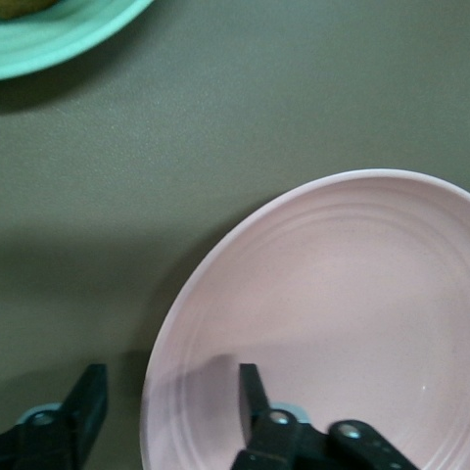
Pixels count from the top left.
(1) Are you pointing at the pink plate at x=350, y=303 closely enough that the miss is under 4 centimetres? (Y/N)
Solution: N.
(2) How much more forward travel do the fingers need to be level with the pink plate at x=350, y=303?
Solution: 1.9 centimetres.
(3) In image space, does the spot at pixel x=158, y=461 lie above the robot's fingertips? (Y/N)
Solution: N.
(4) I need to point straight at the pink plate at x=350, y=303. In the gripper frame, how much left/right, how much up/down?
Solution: Right by 8.4 centimetres, then up by 3.0 centimetres.
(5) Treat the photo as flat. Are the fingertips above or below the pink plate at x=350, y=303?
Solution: Below.
